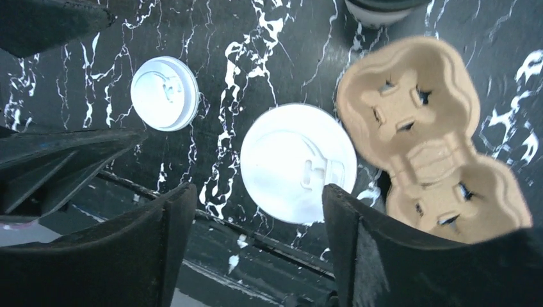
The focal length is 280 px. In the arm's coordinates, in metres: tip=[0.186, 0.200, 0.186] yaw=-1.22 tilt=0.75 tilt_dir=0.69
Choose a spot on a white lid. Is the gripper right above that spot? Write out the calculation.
White lid: at (298, 163)
Spot straight below the gripper: (283, 167)
Error right in the picture ≈ 0.011 m
Error up in the picture ≈ 0.003 m
Picture right, in the arm's axes = (cos(yaw), sin(yaw)) = (cos(-1.22), sin(-1.22)) = (0.344, -0.939)
Picture up, in the arm's axes = (-sin(yaw), cos(yaw)) = (0.939, 0.344)
Move = error right × picture right + error up × picture up = 0.011 × (0.344, -0.939) + 0.003 × (0.939, 0.344) = (0.007, -0.009) m
Goal = tip + move = (0.186, 0.200) + (0.007, -0.009) = (0.193, 0.191) m
Length of the move = √(0.007² + (-0.009)²) = 0.011 m
Lined up (within 0.02 m)? 0.011 < 0.02, so yes
